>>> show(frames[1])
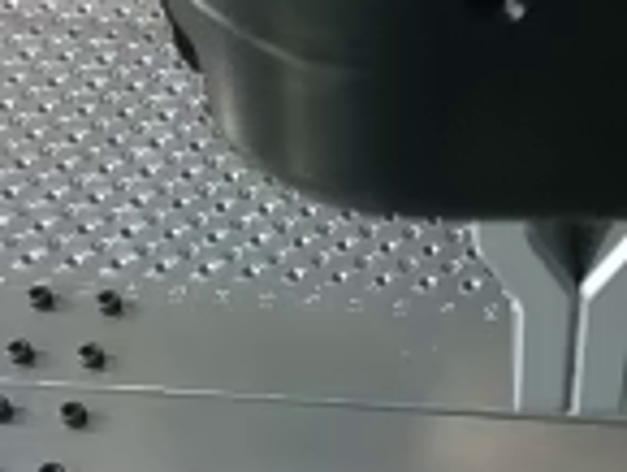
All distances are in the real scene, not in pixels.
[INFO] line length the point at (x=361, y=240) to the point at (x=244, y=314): 66 mm.
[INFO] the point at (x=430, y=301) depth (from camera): 579 mm.
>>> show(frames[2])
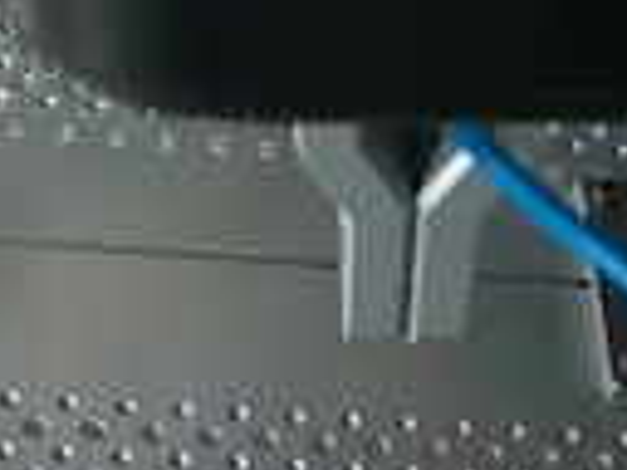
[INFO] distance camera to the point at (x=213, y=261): 562 mm.
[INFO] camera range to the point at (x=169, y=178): 583 mm.
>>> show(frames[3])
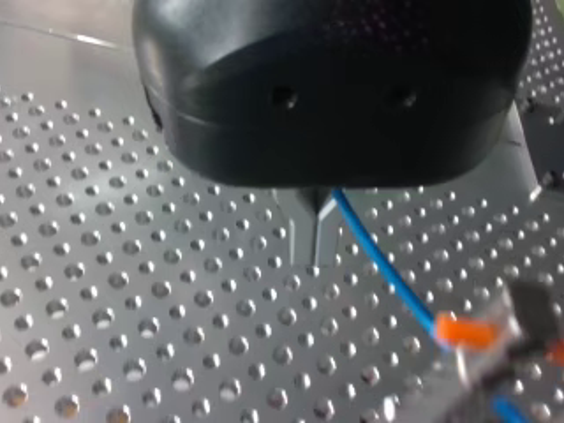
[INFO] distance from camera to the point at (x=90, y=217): 266 mm.
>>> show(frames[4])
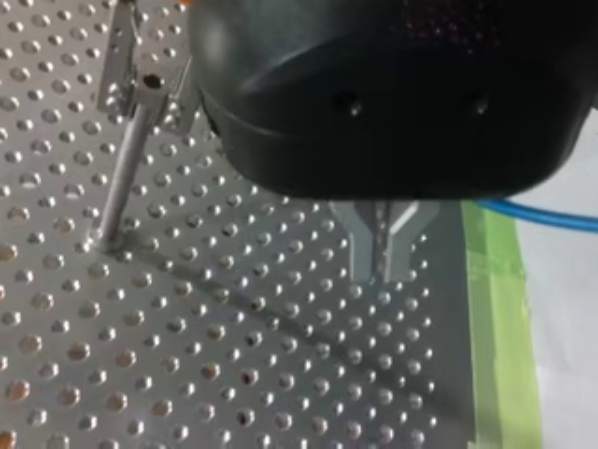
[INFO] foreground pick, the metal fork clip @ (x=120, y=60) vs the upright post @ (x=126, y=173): The metal fork clip.
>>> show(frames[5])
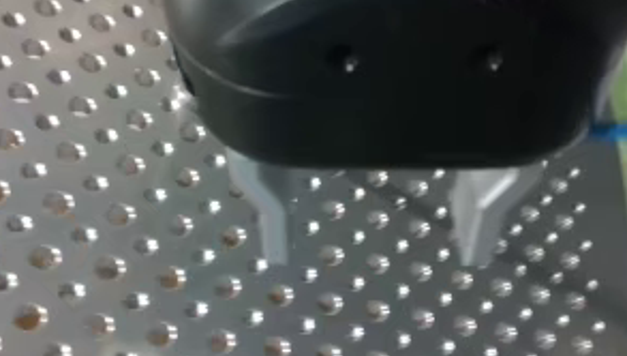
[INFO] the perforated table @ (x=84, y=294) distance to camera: 211 mm.
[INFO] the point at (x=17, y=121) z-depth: 230 mm.
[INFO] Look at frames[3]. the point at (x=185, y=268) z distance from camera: 256 mm.
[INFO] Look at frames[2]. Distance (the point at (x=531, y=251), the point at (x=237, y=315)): 122 mm.
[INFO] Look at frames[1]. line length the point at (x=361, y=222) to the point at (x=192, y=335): 97 mm.
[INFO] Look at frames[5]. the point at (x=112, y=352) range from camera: 206 mm.
